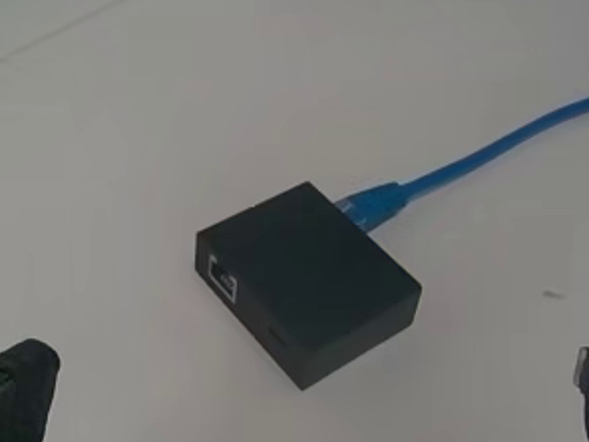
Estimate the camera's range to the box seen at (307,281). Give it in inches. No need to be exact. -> 9in
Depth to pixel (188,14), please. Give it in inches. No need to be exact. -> 13in
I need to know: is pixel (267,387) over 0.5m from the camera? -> no
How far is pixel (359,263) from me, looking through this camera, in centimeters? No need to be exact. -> 22cm
